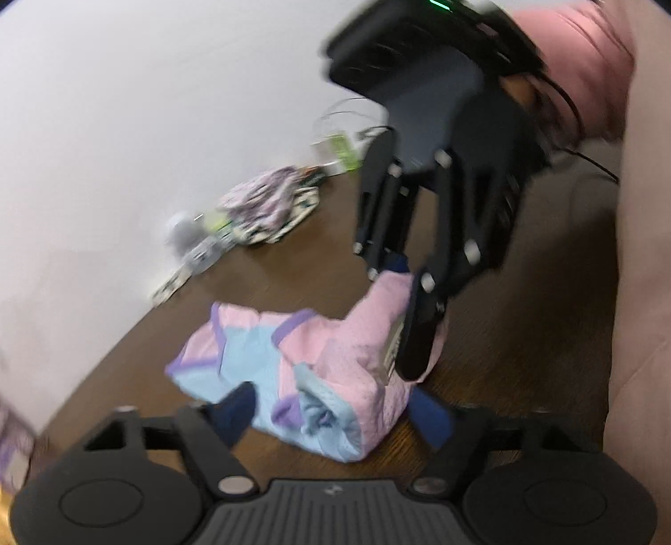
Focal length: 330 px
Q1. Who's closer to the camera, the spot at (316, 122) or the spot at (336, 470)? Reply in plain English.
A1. Should be the spot at (336, 470).

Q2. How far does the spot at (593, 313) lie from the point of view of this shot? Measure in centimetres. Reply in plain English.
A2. Roughly 18.2 cm.

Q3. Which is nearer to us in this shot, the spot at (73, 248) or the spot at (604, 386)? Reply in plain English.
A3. Pretty sure it's the spot at (604, 386).

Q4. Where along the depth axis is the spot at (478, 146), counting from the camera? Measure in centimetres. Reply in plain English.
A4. Somewhere near 13.8 cm.

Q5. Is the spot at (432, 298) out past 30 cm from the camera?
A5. No.

